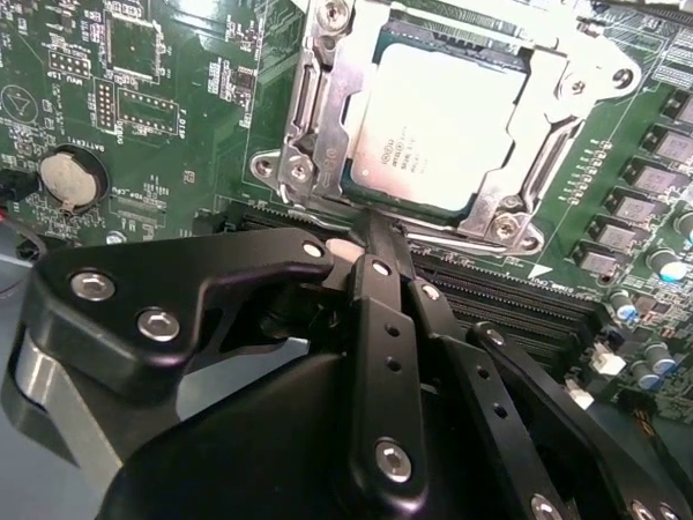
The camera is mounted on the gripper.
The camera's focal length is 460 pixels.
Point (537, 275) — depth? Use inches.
6.6 inches.

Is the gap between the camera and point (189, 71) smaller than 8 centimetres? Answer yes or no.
No.

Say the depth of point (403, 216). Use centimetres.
15.3 centimetres.

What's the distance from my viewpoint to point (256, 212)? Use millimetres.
162 millimetres.

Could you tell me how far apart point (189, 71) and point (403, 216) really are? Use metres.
0.082 metres.

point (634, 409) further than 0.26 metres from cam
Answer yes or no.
No.

